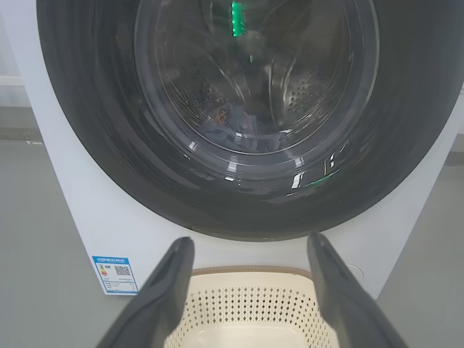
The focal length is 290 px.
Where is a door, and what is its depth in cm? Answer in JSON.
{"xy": [90, 134], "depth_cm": 34.6}
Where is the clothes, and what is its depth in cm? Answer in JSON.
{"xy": [241, 131], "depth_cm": 42.4}
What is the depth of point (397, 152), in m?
0.36
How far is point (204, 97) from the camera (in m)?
0.39
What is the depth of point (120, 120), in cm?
35.1
